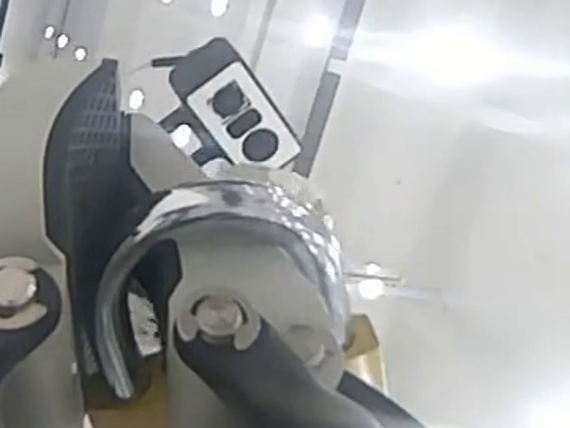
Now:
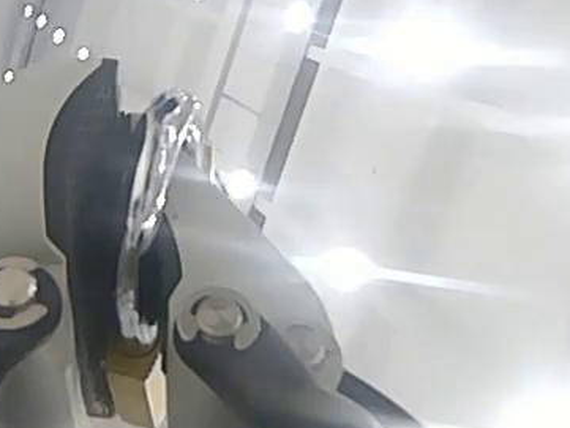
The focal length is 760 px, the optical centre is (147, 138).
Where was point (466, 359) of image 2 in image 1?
[497, 367]
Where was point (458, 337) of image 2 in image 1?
[488, 345]
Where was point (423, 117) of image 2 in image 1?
[447, 125]
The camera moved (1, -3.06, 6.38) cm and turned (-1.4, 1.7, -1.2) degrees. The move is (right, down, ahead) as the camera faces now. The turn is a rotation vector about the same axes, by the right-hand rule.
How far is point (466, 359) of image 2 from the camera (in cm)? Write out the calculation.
Same point in image 1: (497, 367)
Lens distortion: small
With the camera's turn undone = (497, 367) rotated by (1.4, -1.7, 1.2) degrees = (463, 351)
Disparity in y = 351 - 359 = -8 px, too small to triangulate
Estimated depth ~ 512.6 cm
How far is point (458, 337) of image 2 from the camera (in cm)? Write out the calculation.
Same point in image 1: (488, 345)
Lens distortion: small
With the camera's turn undone = (488, 345) rotated by (1.4, -1.7, 1.2) degrees = (455, 329)
Disparity in y = 329 - 337 = -8 px, too small to triangulate
Estimated depth ~ 517.3 cm
